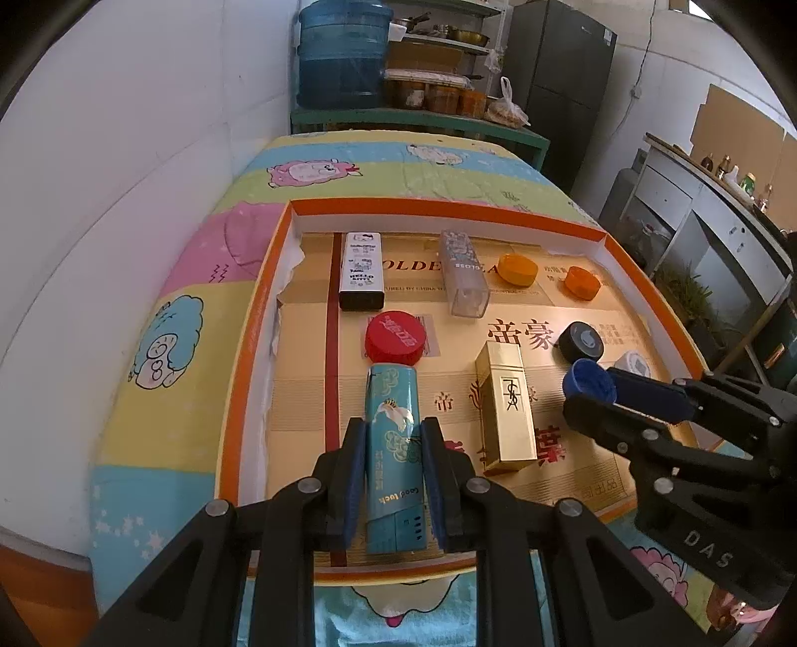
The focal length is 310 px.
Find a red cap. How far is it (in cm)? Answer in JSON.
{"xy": [395, 337], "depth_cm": 14.5}
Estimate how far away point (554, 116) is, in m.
1.306
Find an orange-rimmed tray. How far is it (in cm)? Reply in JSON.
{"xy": [259, 318], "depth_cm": 13.9}
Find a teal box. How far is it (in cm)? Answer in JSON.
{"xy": [393, 448], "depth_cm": 11.3}
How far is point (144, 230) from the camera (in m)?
0.160
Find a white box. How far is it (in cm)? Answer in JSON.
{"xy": [361, 271], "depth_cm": 17.4}
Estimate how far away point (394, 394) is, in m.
0.127
